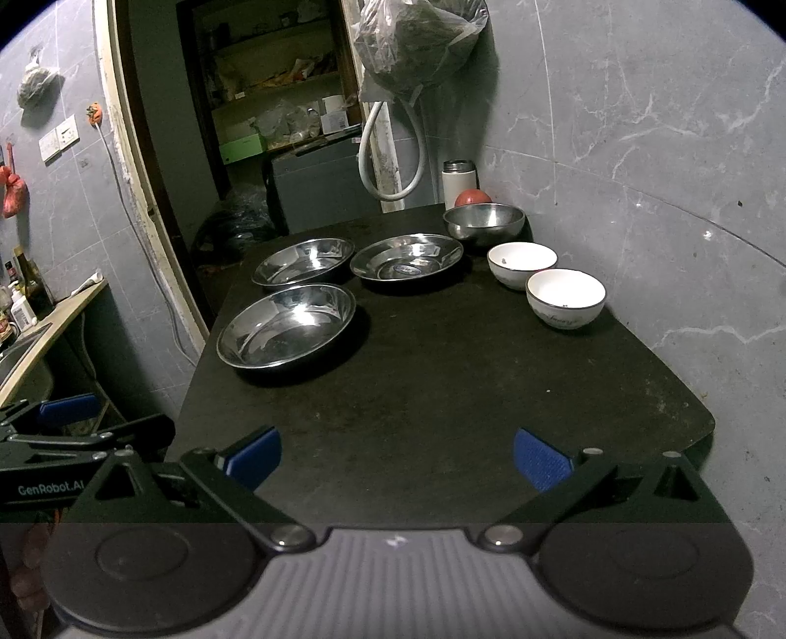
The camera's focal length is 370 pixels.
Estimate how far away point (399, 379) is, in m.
0.34
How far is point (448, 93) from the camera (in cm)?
64.0
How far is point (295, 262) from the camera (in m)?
0.57
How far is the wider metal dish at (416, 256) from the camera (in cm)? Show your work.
True size ≈ 16.0 cm
Edge pixels: (350, 263), (463, 251)
Size in pixels = √((463 - 350)² + (263 - 251)²) = 114 px
Distance from the camera = focal length × true size / size in pixels = 370 × 16.0 / 114 = 51.9 cm
